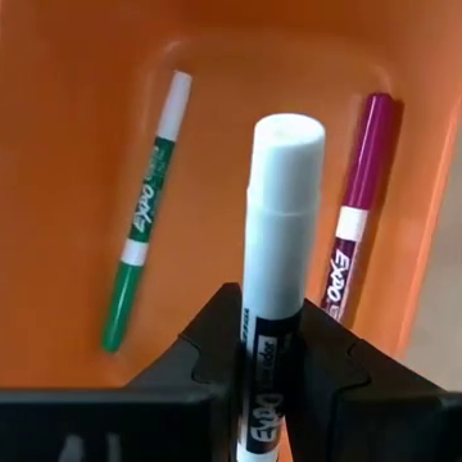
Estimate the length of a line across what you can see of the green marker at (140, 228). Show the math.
Actual size ≈ 13.4 cm
Edges: (108, 350), (183, 72)
Size in pixels = √((183 − 108)² + (350 − 72)²) = 288 px
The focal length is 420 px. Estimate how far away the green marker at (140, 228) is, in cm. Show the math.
Depth = focal length × actual size ÷ size in pixels = 420 × 13.4 ÷ 288 = 19.5 cm
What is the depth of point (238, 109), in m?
0.18
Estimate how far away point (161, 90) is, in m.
0.18
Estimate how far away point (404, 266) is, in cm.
14.1
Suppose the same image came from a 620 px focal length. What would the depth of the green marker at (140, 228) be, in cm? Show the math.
Depth = focal length × actual size ÷ size in pixels = 620 × 13.4 ÷ 288 = 28.8 cm
